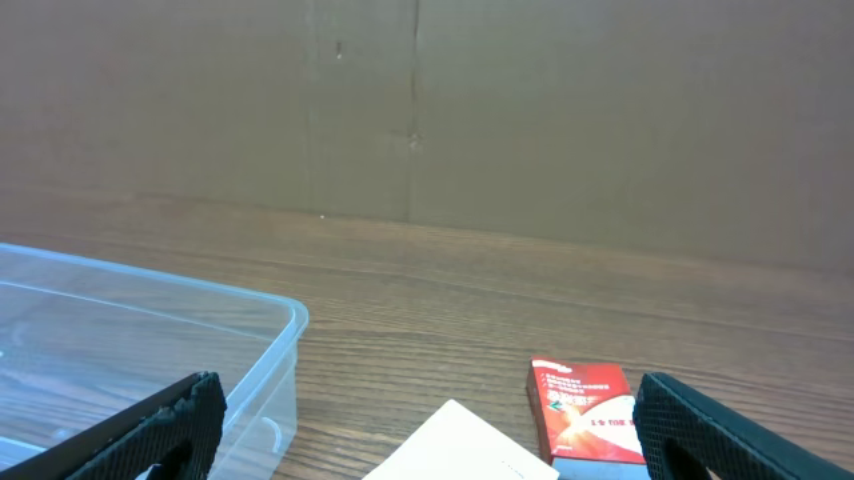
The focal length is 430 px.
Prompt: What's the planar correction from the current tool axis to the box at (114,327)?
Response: left: 24.4 centimetres / down: 13.2 centimetres

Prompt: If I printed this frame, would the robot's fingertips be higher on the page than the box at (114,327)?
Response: no

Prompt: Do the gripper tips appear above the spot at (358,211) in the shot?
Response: no

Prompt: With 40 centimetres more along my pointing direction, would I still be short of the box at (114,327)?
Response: no

